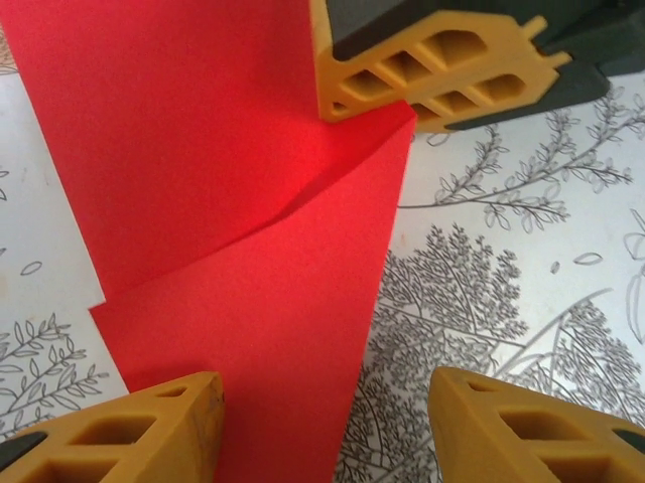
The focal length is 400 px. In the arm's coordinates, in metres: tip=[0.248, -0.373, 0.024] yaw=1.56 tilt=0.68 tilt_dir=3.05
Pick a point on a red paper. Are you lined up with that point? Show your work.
Red paper: pixel (186, 138)
Where the gripper would land if lowered straight down: (325, 387)
Gap right in the picture ≈ -0.039 m
Gap up in the picture ≈ 0.068 m
Picture right, in the arm's axes = (cos(yaw), sin(yaw)) = (cos(1.56), sin(1.56)) = (0.011, 1.000)
Picture up, in the arm's axes = (-sin(yaw), cos(yaw)) = (-1.000, 0.011)
Move = gap right × picture right + gap up × picture up = -0.039 × (0.011, 1.000) + 0.068 × (-1.000, 0.011) = (-0.068, -0.038) m
New position = tip + move = (0.248, -0.373) + (-0.068, -0.038) = (0.180, -0.411) m
Distance to move = √((-0.068)² + (-0.038)²) = 0.078 m
Lined up (within 0.02 m)? 0.078 ≥ 0.02, so no
